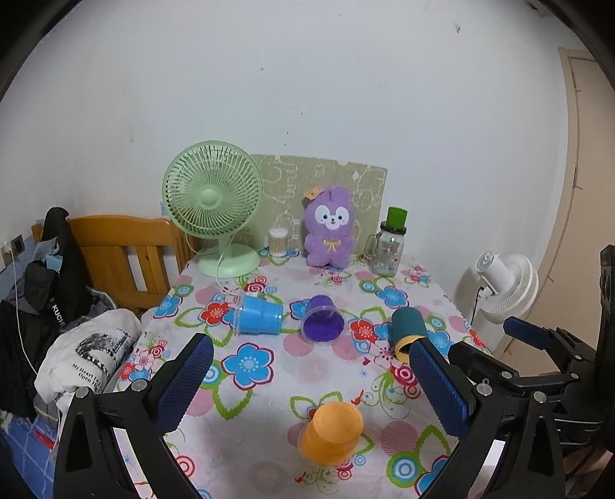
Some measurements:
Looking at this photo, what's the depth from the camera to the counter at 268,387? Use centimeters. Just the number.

31.4

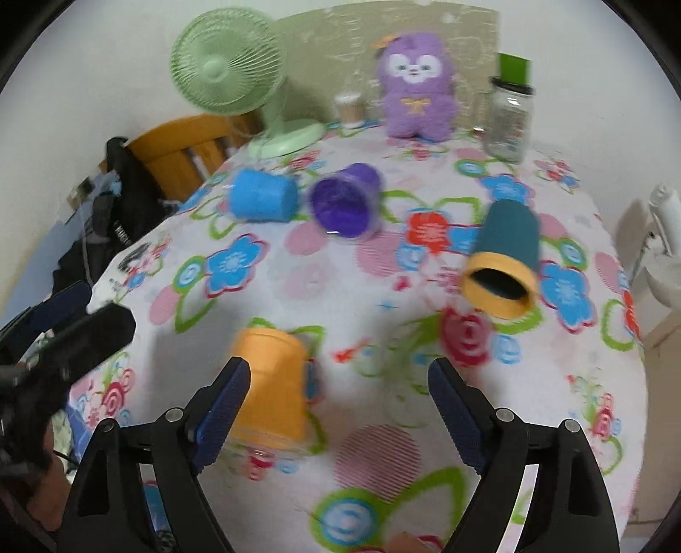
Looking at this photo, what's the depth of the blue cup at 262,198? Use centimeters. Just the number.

27.7

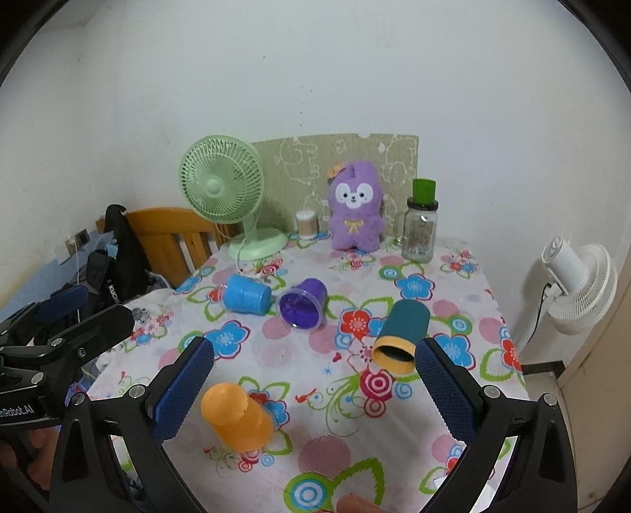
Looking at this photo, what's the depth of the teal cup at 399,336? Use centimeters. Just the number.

28.7

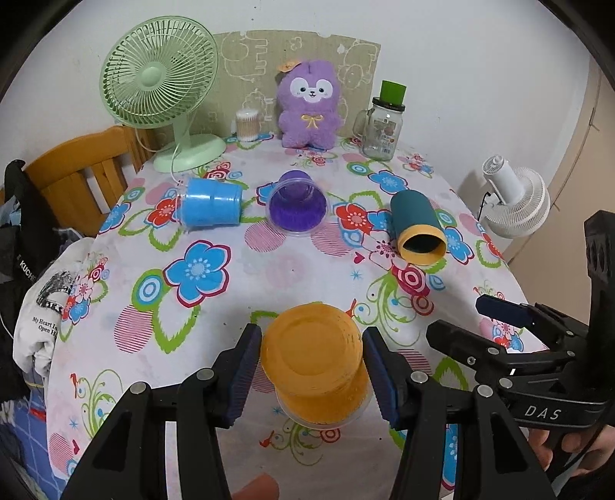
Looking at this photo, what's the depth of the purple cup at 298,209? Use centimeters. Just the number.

32.1

